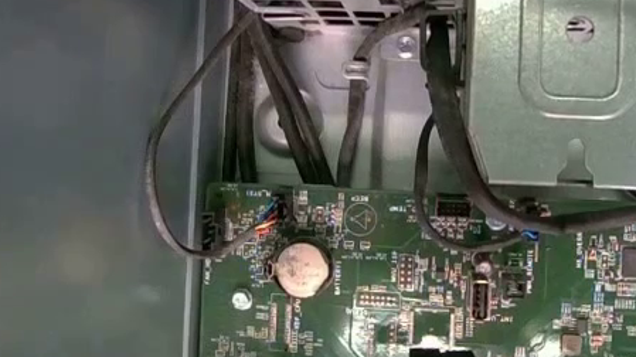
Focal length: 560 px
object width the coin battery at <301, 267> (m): 0.02
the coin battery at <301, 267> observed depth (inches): 8
